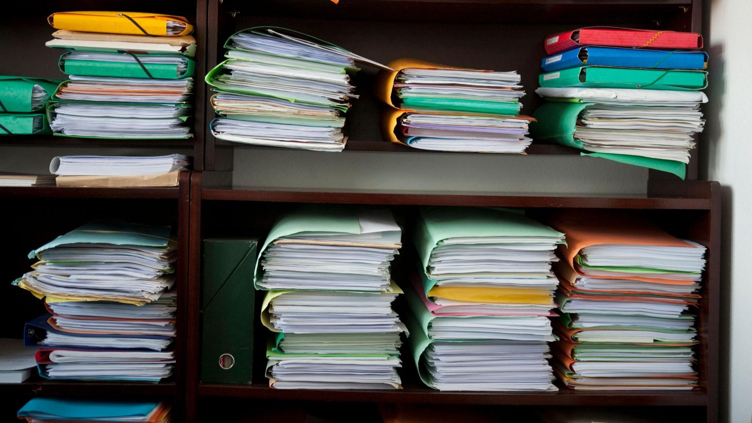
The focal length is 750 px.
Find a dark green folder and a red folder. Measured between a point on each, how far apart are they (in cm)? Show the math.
Dark green folder: pixel (625, 78), depth ≈ 150.6 cm
Red folder: pixel (621, 38), depth ≈ 150.5 cm
Gap in the image plane ≈ 8.0 cm
Depth gap = 150.6 - 150.5 = 0.1 cm
Total distance = √(gap in the image plane² + depth gap²) = √(8.0² + 0.1²) = 8.0 cm
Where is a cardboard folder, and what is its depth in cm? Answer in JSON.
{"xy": [625, 59], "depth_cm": 150.5}
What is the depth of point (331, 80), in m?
1.480
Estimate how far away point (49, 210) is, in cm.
178.7
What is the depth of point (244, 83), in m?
1.469
